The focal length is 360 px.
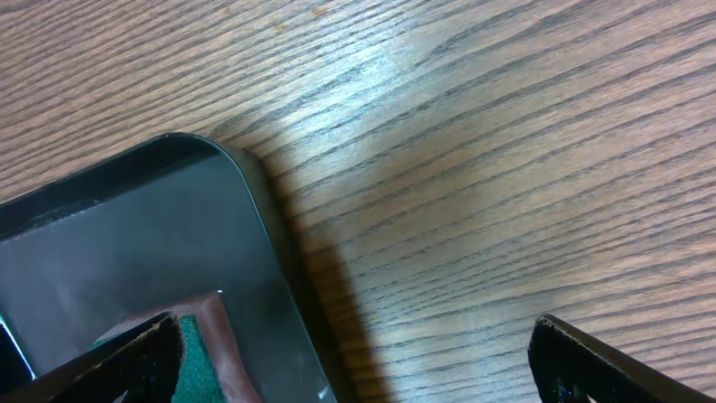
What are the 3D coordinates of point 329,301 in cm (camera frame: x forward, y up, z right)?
(18.0, -5.0, -1.3)

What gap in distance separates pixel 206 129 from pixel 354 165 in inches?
2.81

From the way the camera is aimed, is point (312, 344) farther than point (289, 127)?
No

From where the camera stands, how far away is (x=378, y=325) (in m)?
0.180

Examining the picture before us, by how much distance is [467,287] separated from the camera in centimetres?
17.2

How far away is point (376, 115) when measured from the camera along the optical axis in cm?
16.1

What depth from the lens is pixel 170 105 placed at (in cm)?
16.9

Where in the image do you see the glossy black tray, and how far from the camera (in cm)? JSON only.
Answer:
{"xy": [124, 246], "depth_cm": 18.3}

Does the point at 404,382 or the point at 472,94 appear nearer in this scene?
the point at 472,94

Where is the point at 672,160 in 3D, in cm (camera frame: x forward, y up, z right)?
(15.2, 1.7, 13.5)

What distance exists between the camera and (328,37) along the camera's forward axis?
0.156m

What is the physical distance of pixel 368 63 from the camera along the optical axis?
0.157 meters

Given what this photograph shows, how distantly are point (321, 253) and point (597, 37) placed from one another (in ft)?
0.492

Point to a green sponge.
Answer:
[192,357]

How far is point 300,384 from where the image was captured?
188 millimetres

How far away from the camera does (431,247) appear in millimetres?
170

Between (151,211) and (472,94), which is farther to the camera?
(151,211)

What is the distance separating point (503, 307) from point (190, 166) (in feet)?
0.533

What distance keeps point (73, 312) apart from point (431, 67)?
221 millimetres
